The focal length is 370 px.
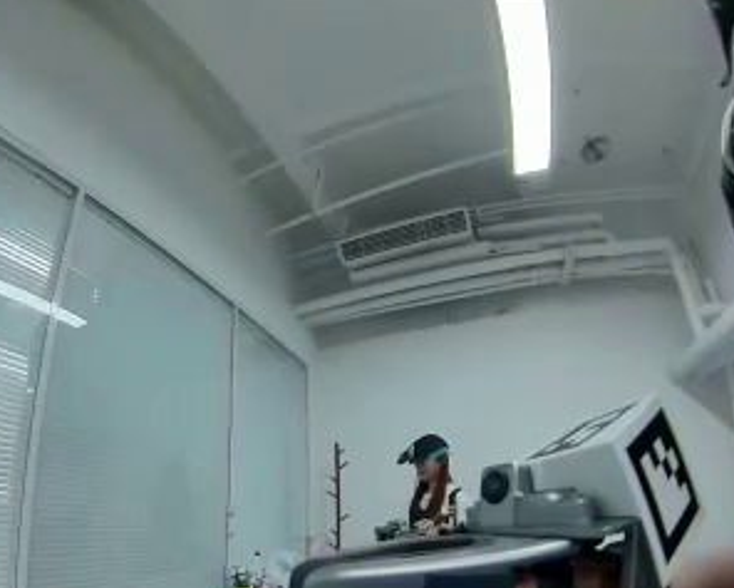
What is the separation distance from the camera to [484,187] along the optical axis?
3.210 m

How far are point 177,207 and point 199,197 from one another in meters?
0.275

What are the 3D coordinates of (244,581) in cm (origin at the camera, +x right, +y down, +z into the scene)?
(-47.6, 131.9, 133.5)

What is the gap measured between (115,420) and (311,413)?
1932 millimetres

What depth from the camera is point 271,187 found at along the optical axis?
2904 mm

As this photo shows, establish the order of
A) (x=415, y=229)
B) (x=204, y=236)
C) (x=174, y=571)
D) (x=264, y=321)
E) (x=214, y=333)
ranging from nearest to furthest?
(x=174, y=571) → (x=214, y=333) → (x=204, y=236) → (x=264, y=321) → (x=415, y=229)

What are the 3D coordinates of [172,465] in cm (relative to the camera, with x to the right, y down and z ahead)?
(-76.3, 67.7, 126.5)

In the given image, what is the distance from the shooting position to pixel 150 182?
1695mm

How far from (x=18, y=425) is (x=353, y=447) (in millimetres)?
2360

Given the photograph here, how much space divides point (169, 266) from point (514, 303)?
2.660m

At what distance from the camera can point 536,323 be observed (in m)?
3.171

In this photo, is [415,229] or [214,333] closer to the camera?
[214,333]

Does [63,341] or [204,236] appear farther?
[204,236]

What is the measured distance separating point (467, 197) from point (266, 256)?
1656 millimetres

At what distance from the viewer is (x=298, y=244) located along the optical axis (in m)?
3.287

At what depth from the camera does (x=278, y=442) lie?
2.206m

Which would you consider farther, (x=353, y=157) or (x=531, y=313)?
(x=531, y=313)

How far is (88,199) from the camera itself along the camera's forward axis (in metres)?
1.271

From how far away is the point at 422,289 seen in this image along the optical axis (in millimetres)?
2966

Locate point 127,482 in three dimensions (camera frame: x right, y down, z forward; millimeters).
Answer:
(-818, 644, 1013)

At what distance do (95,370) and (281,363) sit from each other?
1550mm

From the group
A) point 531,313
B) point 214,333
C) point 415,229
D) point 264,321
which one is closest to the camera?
point 214,333

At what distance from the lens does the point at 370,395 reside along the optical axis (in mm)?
2956
